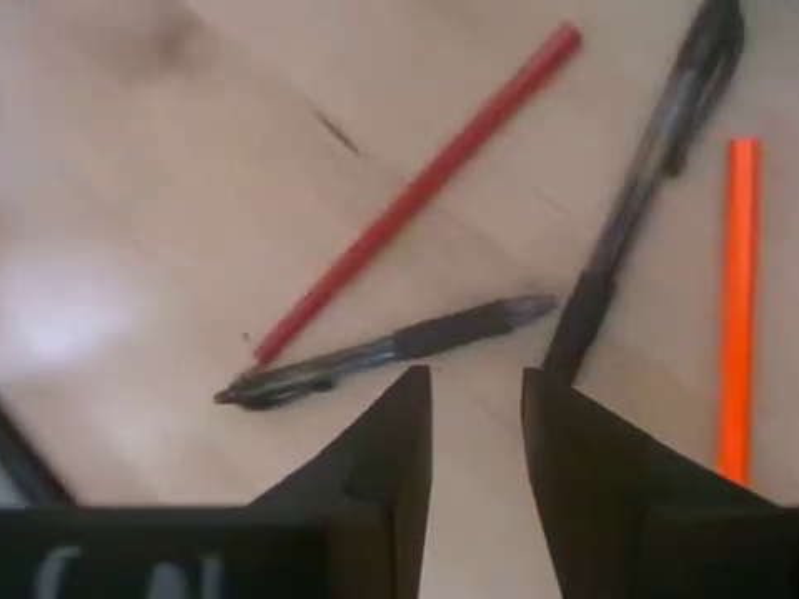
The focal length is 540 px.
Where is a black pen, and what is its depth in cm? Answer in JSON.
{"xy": [265, 390], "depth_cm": 21.1}
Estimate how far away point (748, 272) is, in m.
0.141
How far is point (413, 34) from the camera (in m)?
0.177
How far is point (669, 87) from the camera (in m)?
0.145
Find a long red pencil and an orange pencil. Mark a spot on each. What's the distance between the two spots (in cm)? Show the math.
Long red pencil: pixel (561, 44), depth ~ 15.7 cm
Orange pencil: pixel (743, 192), depth ~ 14.0 cm
Difference in the image plane ~ 6.4 cm
Depth difference = 15.7 - 14.0 = 1.7 cm
Straight-line distance = sqrt(difference in the image plane**2 + depth difference**2) = sqrt(6.4**2 + 1.7**2) = 6.6 cm
